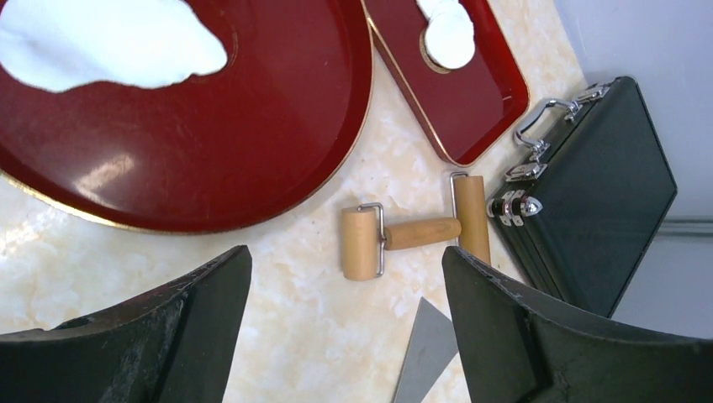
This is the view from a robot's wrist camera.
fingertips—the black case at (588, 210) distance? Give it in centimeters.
38.3 centimeters

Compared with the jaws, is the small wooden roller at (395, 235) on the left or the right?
right

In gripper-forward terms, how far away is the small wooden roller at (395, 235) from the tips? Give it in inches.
4.5 inches

